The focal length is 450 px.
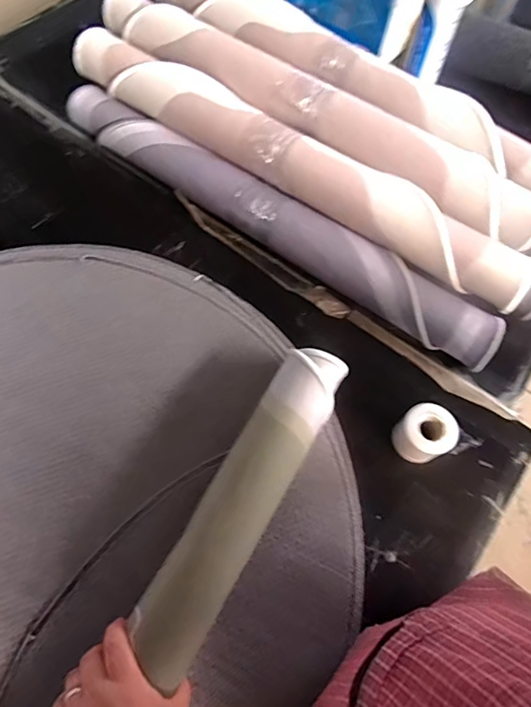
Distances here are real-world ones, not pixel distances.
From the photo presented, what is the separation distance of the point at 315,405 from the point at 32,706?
42.8cm

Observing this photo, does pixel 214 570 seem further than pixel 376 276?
No

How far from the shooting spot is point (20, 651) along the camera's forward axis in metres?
0.480

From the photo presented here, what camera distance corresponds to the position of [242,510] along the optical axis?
0.487 metres

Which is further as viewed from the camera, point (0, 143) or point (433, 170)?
point (0, 143)

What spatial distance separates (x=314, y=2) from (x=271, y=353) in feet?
2.507

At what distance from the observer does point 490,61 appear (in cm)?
92.7

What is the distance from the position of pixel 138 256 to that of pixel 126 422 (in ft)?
0.865

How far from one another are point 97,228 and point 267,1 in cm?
48.5

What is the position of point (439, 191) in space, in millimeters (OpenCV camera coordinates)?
(248, -231, 641)

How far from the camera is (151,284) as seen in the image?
0.670 meters

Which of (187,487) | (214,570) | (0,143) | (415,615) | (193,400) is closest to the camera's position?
(415,615)

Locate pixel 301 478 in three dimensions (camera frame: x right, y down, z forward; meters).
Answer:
(0.045, 0.155, 0.557)

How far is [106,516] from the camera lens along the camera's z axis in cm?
53.9

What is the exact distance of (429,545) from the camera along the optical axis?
1.827ft

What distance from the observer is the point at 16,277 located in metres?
0.675

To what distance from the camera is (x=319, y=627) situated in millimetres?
498

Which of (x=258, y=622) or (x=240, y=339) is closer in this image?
(x=258, y=622)

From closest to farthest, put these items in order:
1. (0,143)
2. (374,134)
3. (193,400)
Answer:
1. (193,400)
2. (374,134)
3. (0,143)

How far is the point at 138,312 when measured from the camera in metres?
0.655

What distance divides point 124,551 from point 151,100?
2.239 feet

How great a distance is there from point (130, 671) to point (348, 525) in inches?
10.74

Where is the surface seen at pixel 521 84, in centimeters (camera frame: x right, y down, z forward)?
(52.0, -54.8, 91.6)
